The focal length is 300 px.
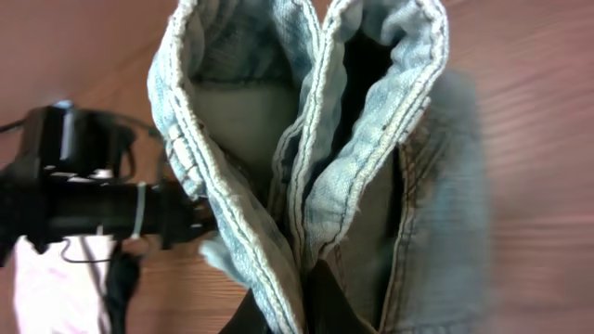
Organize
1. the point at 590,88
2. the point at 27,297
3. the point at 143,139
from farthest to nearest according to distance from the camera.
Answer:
the point at 27,297 → the point at 143,139 → the point at 590,88

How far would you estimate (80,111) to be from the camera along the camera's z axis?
0.944ft

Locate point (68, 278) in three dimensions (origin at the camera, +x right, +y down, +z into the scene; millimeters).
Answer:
(-400, 200, 527)

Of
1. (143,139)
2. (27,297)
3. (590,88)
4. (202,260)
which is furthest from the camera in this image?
(27,297)

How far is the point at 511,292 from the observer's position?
0.866ft

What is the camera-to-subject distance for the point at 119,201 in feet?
0.999

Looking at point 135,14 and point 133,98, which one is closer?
point 135,14

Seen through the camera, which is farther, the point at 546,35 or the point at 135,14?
the point at 135,14

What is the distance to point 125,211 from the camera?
30.6 centimetres

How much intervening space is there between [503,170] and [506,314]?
129mm

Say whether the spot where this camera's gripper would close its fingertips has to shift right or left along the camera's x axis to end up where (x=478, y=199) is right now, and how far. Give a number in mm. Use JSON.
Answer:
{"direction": "right", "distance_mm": 172}

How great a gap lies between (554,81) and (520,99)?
0.028 metres

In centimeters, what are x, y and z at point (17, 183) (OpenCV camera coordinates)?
(-23.4, 1.5, 25.2)

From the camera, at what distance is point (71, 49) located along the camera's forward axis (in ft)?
1.597

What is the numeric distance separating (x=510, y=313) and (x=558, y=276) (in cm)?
5.0

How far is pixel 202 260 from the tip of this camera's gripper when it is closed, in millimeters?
383

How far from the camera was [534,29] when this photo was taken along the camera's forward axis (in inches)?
10.54

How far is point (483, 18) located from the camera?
0.941 feet

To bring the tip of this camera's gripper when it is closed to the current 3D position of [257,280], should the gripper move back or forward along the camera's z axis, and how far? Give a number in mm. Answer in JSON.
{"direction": "back", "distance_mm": 21}

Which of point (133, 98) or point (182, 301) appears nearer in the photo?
point (182, 301)

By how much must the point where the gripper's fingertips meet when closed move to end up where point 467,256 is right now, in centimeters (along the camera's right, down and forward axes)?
(16.3, 5.1, 18.6)

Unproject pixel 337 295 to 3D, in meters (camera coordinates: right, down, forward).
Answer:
(0.010, 0.029, 0.068)

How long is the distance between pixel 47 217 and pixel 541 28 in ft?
1.539

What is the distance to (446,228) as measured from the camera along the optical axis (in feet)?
0.946

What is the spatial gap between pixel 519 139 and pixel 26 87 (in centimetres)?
78.3

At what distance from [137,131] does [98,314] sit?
1.030 feet

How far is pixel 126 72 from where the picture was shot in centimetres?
55.5
